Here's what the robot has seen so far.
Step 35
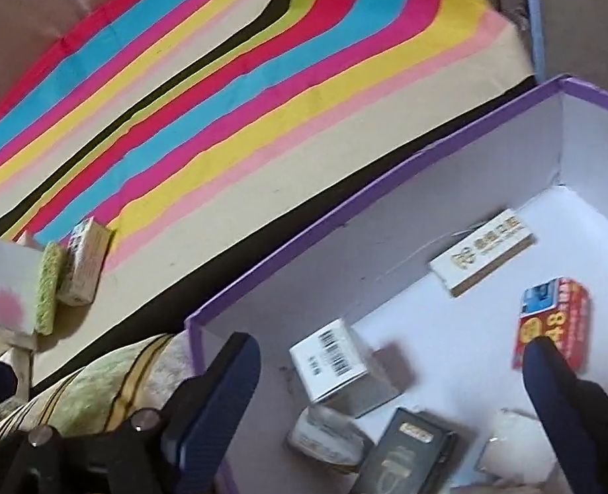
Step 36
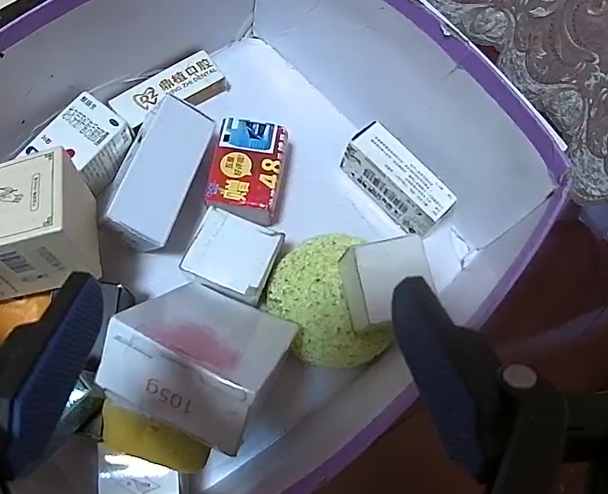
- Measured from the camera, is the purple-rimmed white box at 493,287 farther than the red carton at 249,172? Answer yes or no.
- no
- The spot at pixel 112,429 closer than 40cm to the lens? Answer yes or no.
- yes
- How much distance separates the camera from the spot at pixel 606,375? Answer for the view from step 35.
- 20.5cm
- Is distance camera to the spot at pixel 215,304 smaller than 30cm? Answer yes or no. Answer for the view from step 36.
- yes
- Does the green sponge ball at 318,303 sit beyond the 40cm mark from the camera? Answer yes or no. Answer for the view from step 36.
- no
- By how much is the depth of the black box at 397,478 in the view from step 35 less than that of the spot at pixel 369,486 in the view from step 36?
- 64.5cm
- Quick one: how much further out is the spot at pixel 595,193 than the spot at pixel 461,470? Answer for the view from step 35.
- 3.6cm
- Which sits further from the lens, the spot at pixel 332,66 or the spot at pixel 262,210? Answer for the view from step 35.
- the spot at pixel 332,66
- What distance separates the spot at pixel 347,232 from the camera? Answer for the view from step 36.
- 29.8cm
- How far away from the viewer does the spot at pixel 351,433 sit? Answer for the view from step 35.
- 25.0cm
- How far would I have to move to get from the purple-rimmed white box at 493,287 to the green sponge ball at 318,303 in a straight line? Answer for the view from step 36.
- 10.5cm
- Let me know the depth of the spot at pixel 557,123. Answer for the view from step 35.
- 23.7cm
